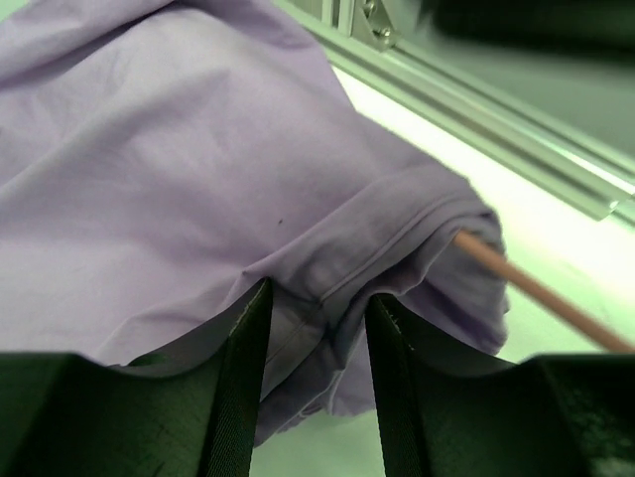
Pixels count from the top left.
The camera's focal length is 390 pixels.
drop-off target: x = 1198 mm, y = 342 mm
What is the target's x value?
1198 mm
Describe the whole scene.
Wrinkled lilac cloth with a stitched hem lies on a pale surface, with black gripper fingers at the bottom of the view. A thin brown rod comes in from the right and reaches the edge of the cloth. A metal frame rail runs across the upper right, and a blurry dark object hangs at the top.
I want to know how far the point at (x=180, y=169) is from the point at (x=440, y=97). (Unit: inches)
11.2 in
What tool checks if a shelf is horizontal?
A spirit level
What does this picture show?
A close-up of a piece of lilac fabric between two black gripper fingers, with a thin brown rod reaching its hemmed edge.
